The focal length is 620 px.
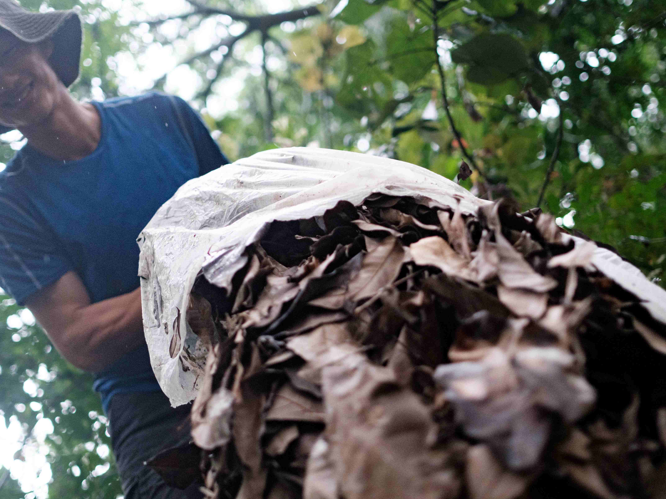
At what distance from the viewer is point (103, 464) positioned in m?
1.92

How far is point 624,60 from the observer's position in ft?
6.92

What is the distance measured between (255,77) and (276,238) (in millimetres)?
3845

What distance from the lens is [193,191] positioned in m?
0.98

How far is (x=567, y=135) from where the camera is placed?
2.24 metres

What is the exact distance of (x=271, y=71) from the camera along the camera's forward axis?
402cm

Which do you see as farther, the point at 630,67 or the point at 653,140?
the point at 653,140

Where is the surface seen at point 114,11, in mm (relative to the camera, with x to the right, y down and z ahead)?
(-906, -989, 2538)

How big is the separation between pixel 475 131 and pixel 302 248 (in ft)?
5.22

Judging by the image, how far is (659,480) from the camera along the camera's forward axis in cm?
46

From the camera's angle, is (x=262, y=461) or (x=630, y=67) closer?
(x=262, y=461)

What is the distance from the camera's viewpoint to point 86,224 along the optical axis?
1.34m

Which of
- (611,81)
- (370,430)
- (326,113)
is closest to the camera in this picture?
(370,430)

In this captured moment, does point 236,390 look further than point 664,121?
No

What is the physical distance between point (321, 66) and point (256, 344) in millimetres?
2433

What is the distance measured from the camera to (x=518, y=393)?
0.43 metres

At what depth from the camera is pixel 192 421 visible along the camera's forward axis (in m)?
0.62

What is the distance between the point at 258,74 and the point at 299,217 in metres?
3.86

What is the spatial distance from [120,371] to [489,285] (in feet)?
3.26

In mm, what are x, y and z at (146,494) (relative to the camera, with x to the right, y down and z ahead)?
(-357, 470, 1166)

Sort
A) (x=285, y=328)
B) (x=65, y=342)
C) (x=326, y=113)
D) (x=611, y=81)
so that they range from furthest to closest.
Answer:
(x=326, y=113) > (x=611, y=81) > (x=65, y=342) > (x=285, y=328)

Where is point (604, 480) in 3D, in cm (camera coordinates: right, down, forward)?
(19, 16, 43)

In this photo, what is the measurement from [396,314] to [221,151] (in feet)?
3.81
